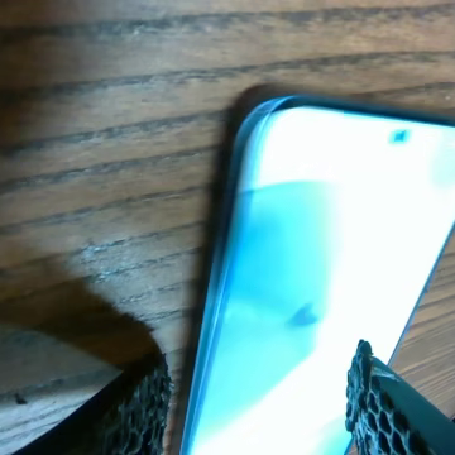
Q: How far should the hand move laterally to line up with the phone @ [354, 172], in cm? Roughly is fine. Format: JSON Positive means right.
A: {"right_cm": 2}
Q: Which way, up or down in the wrist camera picture, should the jaws move so they point straight at the phone? Format: JSON
A: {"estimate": "up"}
